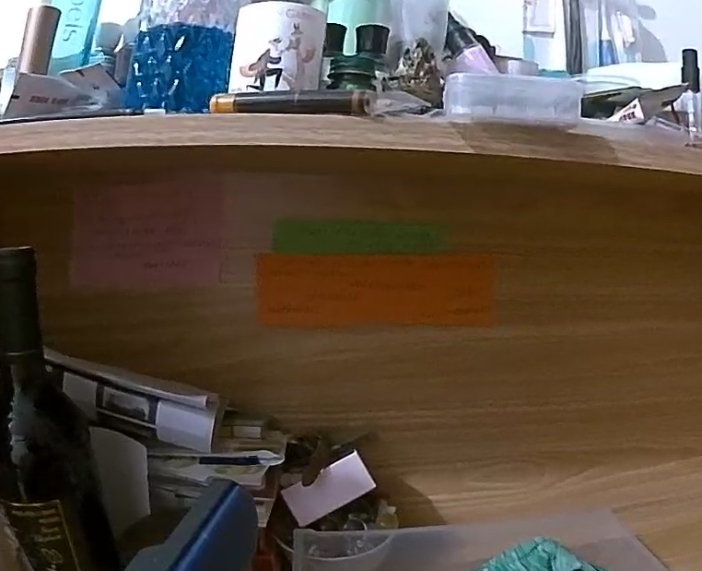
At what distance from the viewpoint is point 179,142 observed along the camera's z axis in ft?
0.827

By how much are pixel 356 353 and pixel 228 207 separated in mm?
167

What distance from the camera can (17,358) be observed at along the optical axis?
269 millimetres

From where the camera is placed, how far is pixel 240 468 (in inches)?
14.97

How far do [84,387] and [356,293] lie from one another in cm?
23.8

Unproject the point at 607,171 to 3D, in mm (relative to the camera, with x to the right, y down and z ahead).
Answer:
(144, -68, 296)

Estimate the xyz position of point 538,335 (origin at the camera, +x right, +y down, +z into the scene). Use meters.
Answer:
(0.170, 0.045, 0.495)

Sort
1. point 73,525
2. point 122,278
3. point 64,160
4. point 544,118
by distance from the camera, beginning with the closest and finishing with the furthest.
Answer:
1. point 544,118
2. point 73,525
3. point 64,160
4. point 122,278

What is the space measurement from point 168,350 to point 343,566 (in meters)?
0.233

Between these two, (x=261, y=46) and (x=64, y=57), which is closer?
(x=261, y=46)

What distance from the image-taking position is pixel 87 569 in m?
0.275

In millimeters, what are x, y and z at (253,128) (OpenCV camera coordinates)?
(-47, -71, 252)

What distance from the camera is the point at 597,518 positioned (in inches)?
15.90

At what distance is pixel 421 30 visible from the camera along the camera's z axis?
35.4cm

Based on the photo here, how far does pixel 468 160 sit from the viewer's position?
293mm

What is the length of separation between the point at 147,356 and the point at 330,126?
0.313 m

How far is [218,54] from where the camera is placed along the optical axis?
0.940 feet

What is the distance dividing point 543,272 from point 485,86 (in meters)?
0.283

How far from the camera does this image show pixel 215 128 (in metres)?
0.251

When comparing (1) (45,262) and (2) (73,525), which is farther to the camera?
(1) (45,262)

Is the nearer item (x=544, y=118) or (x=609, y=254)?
(x=544, y=118)

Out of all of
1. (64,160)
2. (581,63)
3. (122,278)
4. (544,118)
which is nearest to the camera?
(544,118)

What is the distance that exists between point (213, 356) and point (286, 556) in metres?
0.180
